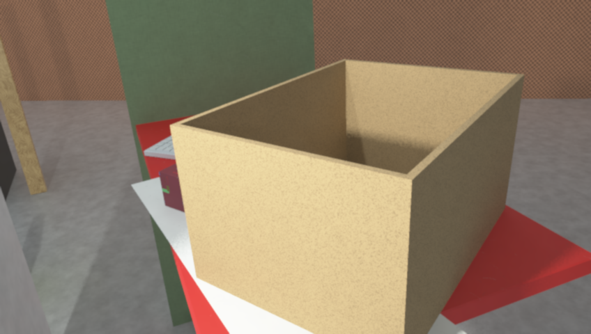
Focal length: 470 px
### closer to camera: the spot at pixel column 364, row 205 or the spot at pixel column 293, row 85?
the spot at pixel column 364, row 205

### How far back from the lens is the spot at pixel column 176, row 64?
That's 125.8 cm.

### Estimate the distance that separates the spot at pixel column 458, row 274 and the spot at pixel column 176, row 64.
My estimate is 94.3 cm.

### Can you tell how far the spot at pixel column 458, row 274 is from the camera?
That's 58.9 cm.

